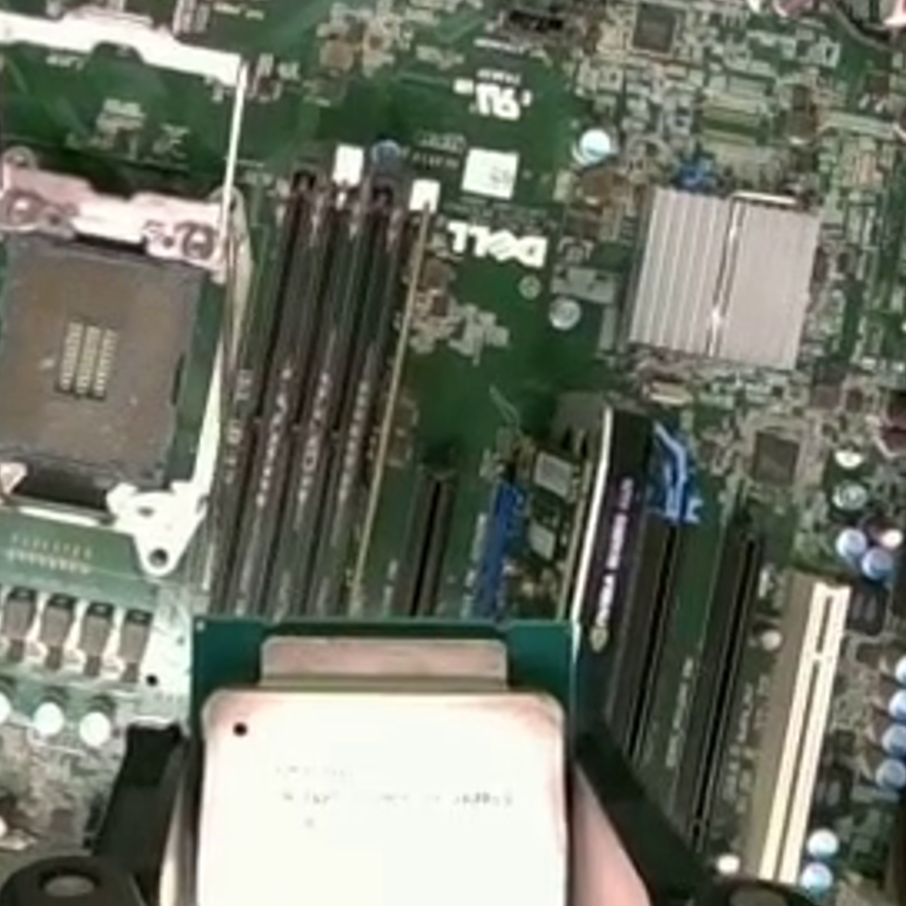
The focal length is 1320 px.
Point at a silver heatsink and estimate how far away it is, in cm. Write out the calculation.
Position in the image: (724, 264)
Endpoints: (642, 264), (810, 292)
Size in pixels = sqrt((810 - 642)^2 + (292 - 264)^2) = 170 px
Actual size ≈ 4.4 cm
Depth = focal length * actual size / size in pixels = 1320 * 4.4 / 170 = 34.2 cm
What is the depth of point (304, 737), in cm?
14.8
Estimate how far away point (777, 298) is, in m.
0.337
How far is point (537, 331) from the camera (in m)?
0.348
